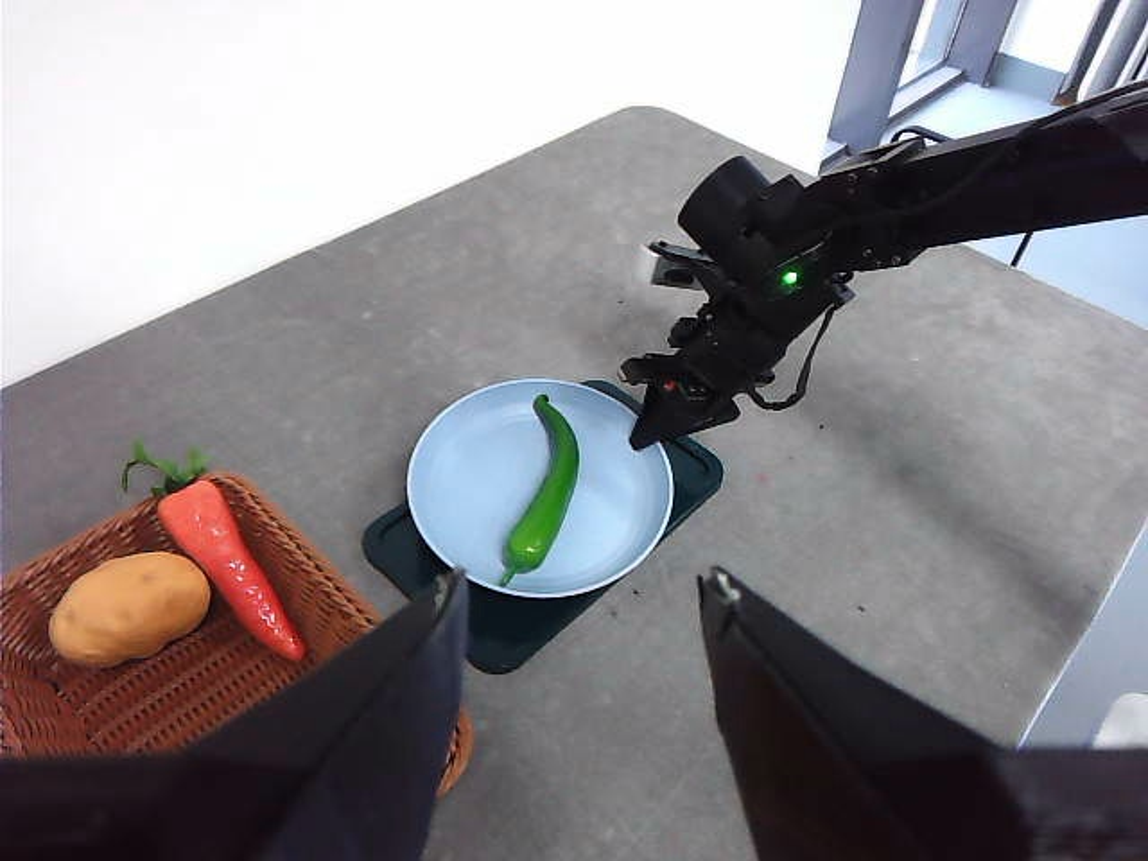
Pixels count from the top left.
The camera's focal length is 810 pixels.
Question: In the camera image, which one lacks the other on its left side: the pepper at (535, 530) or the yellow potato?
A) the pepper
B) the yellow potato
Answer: B)

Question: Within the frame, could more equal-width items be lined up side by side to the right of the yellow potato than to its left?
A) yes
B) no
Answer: A)

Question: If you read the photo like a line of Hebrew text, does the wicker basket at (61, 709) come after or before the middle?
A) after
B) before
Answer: A)

